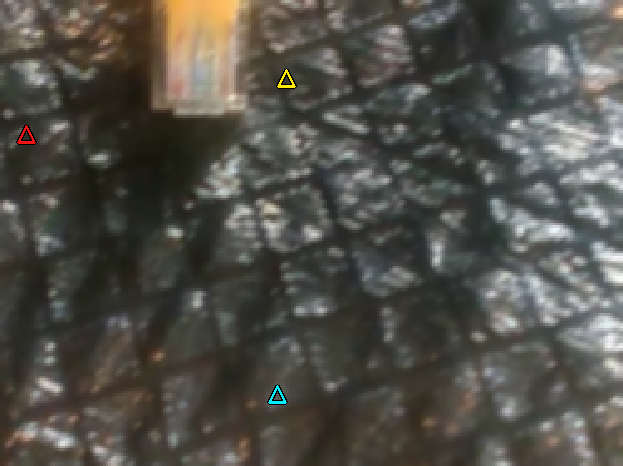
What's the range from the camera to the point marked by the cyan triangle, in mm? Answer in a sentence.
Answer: The depth of the point marked by the cyan triangle is 126 millimetres.
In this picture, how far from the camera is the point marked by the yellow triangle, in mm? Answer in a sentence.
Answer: Measured from the camera, the point marked by the yellow triangle is 138 millimetres away.
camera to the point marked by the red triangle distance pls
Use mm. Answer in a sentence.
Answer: The point marked by the red triangle appears at a camera distance of 133 millimetres.
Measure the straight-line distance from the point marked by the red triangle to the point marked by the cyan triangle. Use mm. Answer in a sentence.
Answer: The straight-line distance between the point marked by the red triangle and the point marked by the cyan triangle is 44 millimetres.
